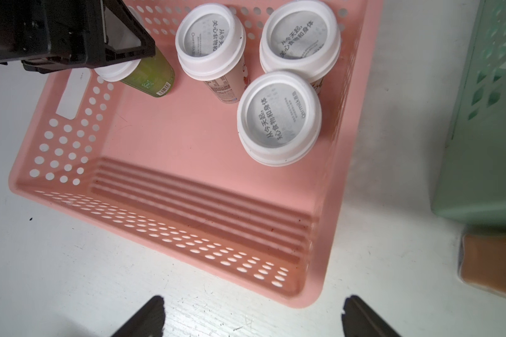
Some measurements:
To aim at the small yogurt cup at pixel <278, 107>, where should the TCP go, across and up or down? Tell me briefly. You'd go 20 mm right and 64 mm up.
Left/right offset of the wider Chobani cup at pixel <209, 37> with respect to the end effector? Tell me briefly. Approximately 45 mm left.
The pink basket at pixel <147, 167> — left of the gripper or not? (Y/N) Y
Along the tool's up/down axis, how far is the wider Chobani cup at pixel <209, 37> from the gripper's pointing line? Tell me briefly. Go 118 mm up.
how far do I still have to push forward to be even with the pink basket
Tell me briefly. 205 mm from the fingertips.
